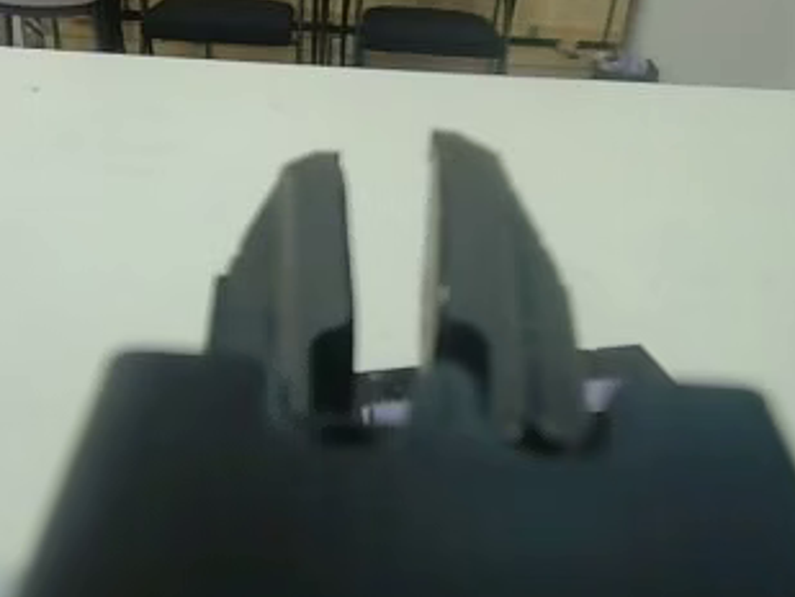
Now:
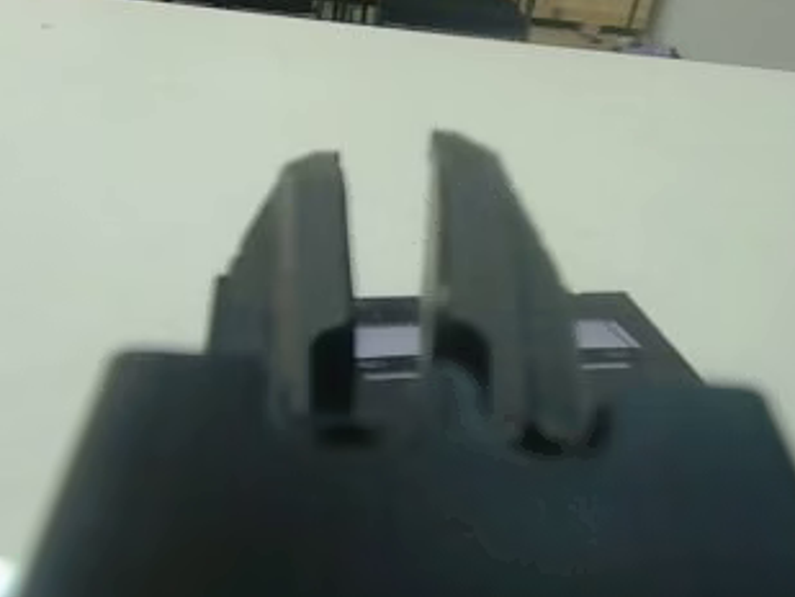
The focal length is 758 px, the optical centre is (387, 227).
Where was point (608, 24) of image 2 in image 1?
[584, 39]
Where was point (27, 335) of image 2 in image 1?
[41, 424]
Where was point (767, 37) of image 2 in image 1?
[741, 44]
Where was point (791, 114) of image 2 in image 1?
[776, 134]
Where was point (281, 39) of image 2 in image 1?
[269, 87]
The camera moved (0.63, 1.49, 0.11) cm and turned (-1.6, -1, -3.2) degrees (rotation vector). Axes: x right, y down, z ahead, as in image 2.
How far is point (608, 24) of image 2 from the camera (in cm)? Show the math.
Same point in image 1: (584, 39)
Lens distortion: small
Corrected for the turn = (584, 39) rotated by (1.6, 1, 3.2) degrees = (611, 27)
Shift in x = 611 - 608 = 3 px, too small to triangulate
Depth by eye: about 262.3 cm
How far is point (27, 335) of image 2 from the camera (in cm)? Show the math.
Same point in image 1: (41, 424)
Lens distortion: small
Corrected for the turn = (41, 424) rotated by (1.6, 1, 3.2) degrees = (49, 381)
Shift in y = 381 - 335 = 46 px
Pixels from centre = 381 - 227 = 154 px
Depth = (focal length * move down - pixels from centre * move ahead) / shift = (758 * 1.49 - 154 * 0.11) / 46 = (1129.42 - 16.94) / 46 = 1112.48 / 46 = 24.2 cm
